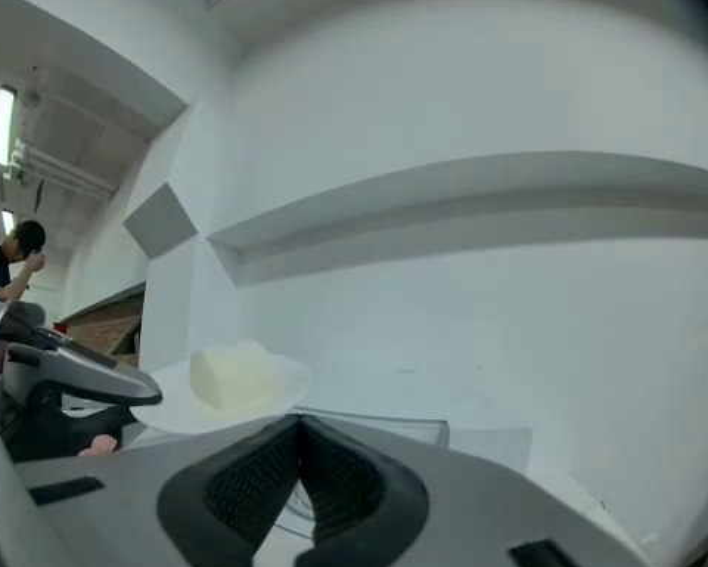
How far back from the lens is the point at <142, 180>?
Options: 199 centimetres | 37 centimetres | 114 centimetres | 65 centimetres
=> 65 centimetres
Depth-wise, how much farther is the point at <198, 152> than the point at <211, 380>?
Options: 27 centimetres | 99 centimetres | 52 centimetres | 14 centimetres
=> 52 centimetres
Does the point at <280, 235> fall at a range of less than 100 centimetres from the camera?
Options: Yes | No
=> Yes
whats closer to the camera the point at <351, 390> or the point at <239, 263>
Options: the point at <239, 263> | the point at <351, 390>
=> the point at <351, 390>
